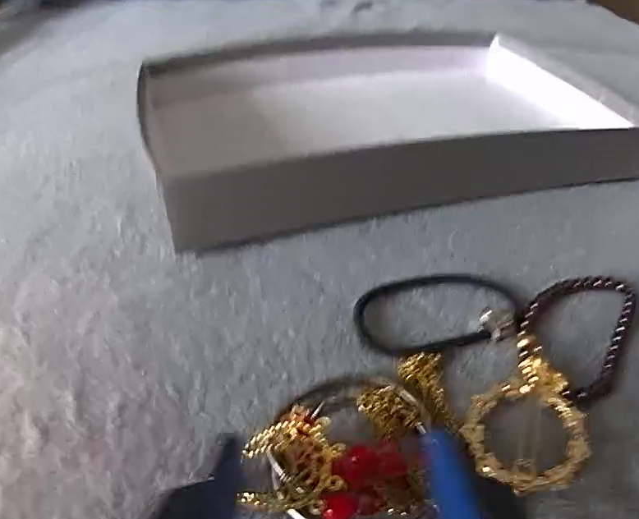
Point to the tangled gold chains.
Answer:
(299, 458)

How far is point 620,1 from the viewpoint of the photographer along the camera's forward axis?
1388mm

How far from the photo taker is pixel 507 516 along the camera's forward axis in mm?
77

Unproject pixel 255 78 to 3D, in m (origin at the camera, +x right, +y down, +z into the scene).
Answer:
(-0.047, -0.132, 0.349)

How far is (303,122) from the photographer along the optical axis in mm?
306

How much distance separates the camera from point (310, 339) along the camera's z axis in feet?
0.55

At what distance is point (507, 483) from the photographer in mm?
123

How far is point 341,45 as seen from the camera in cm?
35.8

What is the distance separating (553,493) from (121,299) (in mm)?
165

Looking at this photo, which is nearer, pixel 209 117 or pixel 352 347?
pixel 352 347

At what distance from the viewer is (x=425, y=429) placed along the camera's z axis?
0.456 feet

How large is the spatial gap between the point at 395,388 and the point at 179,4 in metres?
0.78

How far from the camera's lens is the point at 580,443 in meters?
0.13

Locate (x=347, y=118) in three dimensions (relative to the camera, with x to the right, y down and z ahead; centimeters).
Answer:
(1.7, -8.9, 31.1)

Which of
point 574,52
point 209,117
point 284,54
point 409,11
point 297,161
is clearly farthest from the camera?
point 409,11

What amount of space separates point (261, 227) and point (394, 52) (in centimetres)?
23.9

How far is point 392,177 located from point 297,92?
16.7 centimetres

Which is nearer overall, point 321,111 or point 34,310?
point 34,310
